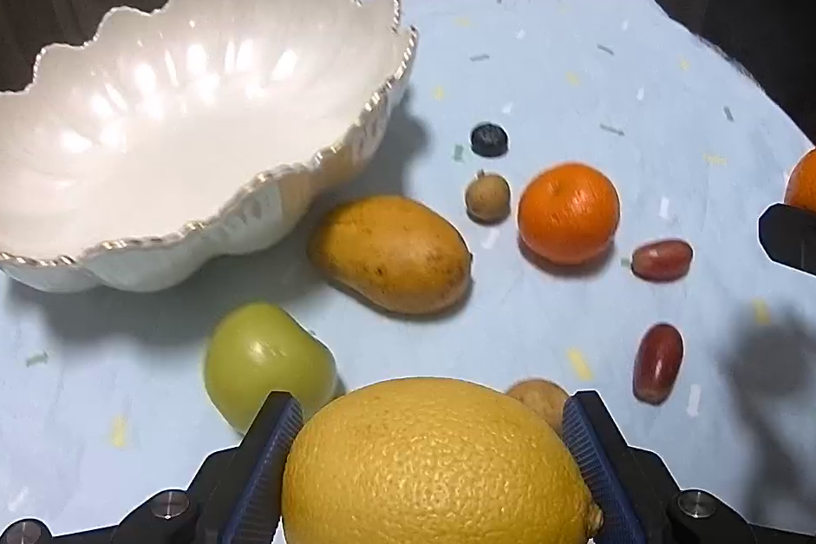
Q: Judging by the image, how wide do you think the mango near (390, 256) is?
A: Approx. 4.8 centimeters.
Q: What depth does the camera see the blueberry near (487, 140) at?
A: Approx. 29.3 centimeters.
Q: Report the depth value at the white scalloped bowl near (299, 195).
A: Approx. 20.7 centimeters.
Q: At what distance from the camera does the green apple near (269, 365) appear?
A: Approx. 16.8 centimeters.
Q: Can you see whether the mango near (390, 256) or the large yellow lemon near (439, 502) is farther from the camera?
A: The mango.
